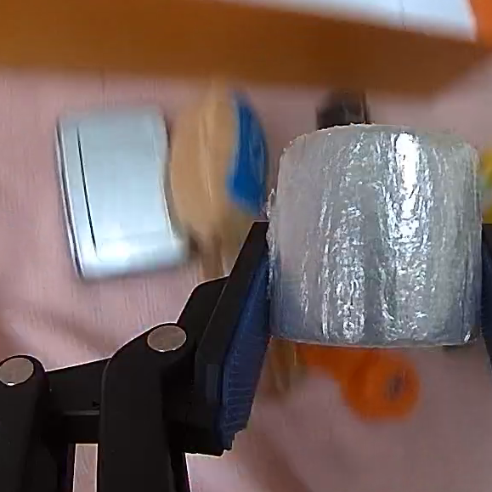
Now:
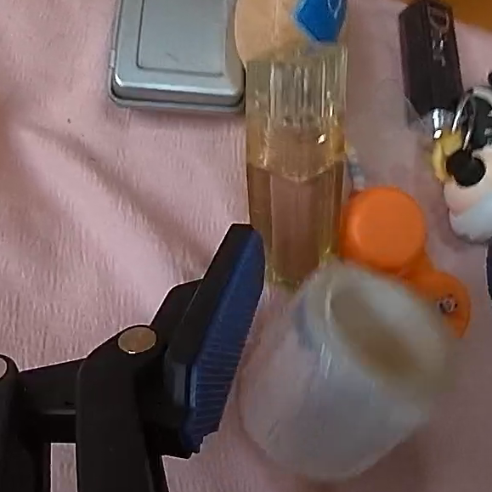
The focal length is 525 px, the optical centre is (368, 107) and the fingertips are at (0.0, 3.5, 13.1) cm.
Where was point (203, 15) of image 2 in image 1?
[140, 176]
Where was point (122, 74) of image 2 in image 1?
[83, 255]
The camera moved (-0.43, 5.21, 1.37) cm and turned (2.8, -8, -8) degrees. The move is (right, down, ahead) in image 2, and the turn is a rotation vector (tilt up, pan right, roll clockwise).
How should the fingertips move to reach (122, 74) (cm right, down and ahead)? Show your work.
In image 1: (83, 255)
Lens distortion: too large to triangulate
Depth by eye ≈ 13.6 cm
Right of the camera ≈ -6.9 cm
Down from the camera ≈ -0.9 cm
From the fingertips = (right, down, depth) - fingertips = (-6.9, -0.9, 13.6) - (0.0, 3.5, 13.1) = (-6.9, -4.4, 0.5) cm
Would closing now pinch that exact spot? no
